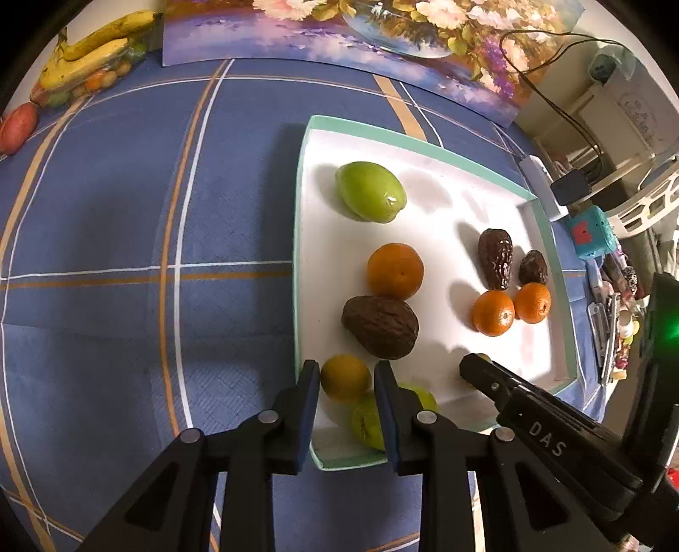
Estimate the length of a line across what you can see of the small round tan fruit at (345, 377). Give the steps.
Real span ≈ 2.4 cm
Edge pixels: (345, 354), (345, 402)
Span in the image = 402 - 354 = 48 px
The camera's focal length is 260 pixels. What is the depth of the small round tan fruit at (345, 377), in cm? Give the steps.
Distance = focal length * real span / span in the image = 260 * 2.4 / 48 = 13.0 cm
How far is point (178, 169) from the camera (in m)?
0.146
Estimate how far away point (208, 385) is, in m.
0.125
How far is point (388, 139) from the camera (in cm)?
18.5
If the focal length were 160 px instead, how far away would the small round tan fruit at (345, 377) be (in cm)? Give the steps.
Distance = focal length * real span / span in the image = 160 * 2.4 / 48 = 8.0 cm
